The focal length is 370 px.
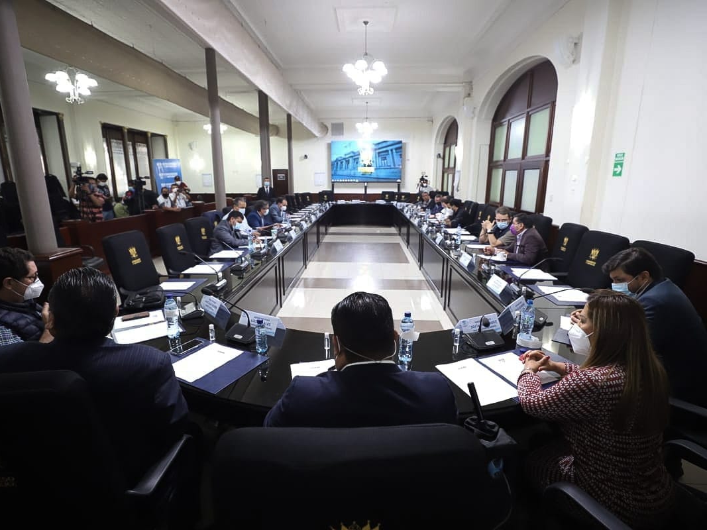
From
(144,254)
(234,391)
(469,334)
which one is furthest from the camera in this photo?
(144,254)

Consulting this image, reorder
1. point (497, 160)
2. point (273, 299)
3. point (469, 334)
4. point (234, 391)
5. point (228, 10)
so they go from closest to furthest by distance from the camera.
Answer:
point (234, 391) → point (469, 334) → point (273, 299) → point (228, 10) → point (497, 160)

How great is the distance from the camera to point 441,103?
10.3 meters

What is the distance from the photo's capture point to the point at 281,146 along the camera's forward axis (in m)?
12.9

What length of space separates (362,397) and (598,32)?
4285mm

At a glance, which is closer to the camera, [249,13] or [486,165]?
[249,13]

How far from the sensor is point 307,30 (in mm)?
5278

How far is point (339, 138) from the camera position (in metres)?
12.6

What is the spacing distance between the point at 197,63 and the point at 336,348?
726 centimetres

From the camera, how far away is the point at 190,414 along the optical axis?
1.59 metres

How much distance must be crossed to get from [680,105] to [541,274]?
162cm

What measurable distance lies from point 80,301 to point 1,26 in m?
2.67

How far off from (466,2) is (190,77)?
18.0 ft

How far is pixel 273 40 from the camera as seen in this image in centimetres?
567

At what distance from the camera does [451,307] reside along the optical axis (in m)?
3.70

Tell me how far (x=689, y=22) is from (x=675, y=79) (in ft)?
1.22

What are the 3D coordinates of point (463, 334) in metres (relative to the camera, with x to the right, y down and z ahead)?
(0.50, 0.32, 1.73)

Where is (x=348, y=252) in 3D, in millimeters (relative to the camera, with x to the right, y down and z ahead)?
(-94, -220, 6766)

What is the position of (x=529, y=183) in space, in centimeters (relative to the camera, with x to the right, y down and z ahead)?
(268, -124, 579)

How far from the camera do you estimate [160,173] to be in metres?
9.70

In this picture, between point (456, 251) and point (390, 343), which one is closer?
point (390, 343)

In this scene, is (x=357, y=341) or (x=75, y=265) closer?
(x=357, y=341)

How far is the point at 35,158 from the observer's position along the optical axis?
2647 mm
